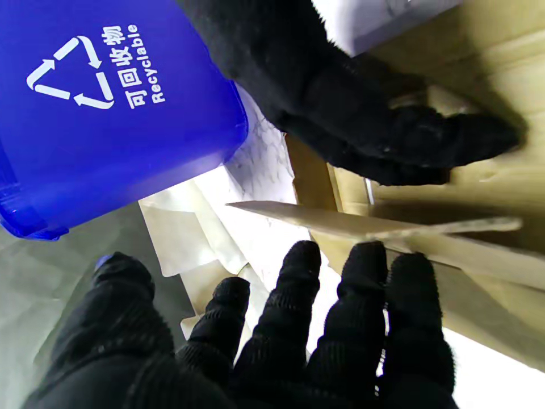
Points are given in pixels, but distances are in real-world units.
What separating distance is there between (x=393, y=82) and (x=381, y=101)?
0.07m

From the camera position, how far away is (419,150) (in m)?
0.12

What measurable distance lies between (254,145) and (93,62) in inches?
6.88

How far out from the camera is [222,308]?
126mm

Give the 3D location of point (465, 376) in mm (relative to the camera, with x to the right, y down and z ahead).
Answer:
(123, 110, 202)

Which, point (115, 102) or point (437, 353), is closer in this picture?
point (437, 353)

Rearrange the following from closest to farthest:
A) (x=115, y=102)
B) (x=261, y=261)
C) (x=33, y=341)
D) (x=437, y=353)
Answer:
(x=437, y=353) → (x=115, y=102) → (x=261, y=261) → (x=33, y=341)

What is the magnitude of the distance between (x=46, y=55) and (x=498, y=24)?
0.32 metres

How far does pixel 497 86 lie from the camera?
0.13m

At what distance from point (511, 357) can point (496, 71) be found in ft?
0.47

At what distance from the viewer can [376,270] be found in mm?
131

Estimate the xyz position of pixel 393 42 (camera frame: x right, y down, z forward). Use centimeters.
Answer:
(6.1, -8.2, 16.6)

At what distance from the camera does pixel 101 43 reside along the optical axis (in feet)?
0.93

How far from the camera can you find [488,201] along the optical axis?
0.15 metres

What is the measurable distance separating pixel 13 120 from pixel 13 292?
2.030 feet

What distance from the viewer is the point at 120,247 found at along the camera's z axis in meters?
0.77

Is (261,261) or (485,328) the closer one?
(485,328)

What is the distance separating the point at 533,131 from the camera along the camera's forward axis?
12.8 cm

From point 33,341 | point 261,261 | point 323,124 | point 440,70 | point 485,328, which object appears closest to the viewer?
point 323,124

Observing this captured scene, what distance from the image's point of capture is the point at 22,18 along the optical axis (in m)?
0.26

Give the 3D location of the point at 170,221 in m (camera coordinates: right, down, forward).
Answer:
(-0.292, 0.050, 0.863)

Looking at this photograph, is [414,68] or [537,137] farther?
[414,68]

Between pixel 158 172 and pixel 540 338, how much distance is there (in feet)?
1.02
